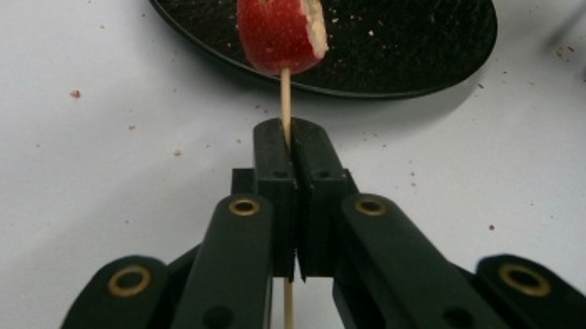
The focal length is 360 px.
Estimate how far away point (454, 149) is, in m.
0.17
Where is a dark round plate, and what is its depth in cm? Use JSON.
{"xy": [409, 9], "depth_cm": 21.9}
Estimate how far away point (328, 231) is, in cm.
7.7
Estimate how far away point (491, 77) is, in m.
0.21
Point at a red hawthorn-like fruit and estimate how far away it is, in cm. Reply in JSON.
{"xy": [279, 9], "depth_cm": 8.3}
